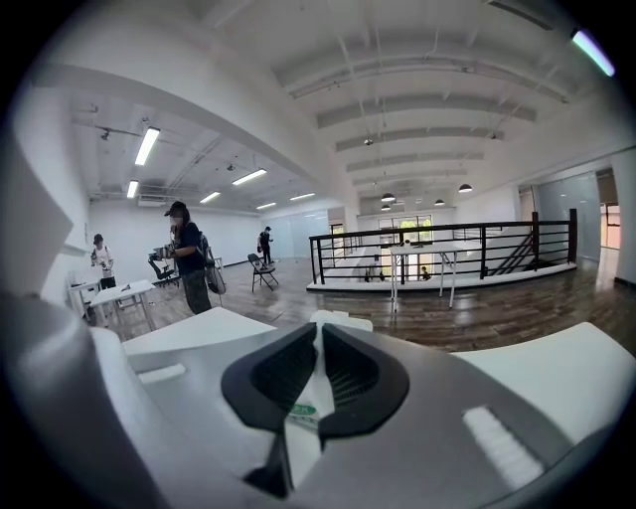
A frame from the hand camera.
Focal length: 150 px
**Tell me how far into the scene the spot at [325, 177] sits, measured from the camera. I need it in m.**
3.21 meters.

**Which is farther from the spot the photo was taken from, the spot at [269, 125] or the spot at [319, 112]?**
The spot at [319, 112].

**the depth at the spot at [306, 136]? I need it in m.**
2.35 meters.

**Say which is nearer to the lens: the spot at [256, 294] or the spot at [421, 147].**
The spot at [256, 294].

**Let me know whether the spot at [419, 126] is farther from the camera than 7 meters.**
Nope.

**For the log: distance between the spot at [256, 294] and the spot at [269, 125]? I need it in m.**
2.73 meters.

